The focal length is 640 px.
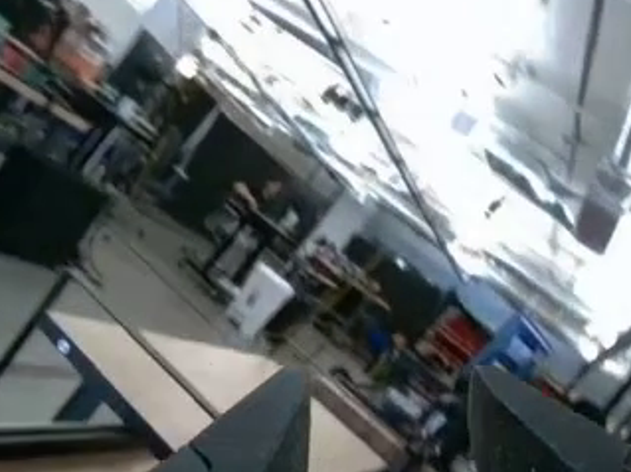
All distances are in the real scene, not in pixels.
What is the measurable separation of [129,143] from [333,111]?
5.625 feet

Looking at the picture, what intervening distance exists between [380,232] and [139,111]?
2057 millimetres

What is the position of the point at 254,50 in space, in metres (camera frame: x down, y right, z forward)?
(-1.494, -0.489, 5.323)

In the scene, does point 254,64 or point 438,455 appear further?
point 254,64

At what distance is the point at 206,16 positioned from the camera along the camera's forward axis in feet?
16.836

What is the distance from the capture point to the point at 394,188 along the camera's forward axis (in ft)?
17.234

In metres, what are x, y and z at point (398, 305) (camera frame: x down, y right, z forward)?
(0.555, 0.666, 5.080)

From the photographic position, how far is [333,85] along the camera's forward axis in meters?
5.275

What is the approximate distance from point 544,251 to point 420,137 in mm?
1343

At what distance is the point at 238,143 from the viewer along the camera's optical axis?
5403 millimetres

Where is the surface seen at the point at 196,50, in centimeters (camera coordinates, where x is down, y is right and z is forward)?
(-146.2, -93.2, 522.2)

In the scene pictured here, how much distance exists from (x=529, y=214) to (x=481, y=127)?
86.2cm

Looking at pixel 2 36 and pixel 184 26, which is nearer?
pixel 2 36

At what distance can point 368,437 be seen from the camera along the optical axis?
66.14 inches

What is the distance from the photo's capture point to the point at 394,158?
526.1 centimetres

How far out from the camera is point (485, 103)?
4.343 metres

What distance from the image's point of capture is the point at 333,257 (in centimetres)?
521.2

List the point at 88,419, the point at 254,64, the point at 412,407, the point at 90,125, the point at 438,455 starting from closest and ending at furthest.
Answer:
the point at 88,419
the point at 438,455
the point at 412,407
the point at 90,125
the point at 254,64

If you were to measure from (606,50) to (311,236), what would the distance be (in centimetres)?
270.5

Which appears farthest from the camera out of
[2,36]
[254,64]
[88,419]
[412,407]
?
[254,64]

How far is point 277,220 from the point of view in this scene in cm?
532.9

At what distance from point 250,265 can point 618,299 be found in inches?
115.18

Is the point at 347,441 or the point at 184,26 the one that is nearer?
the point at 347,441
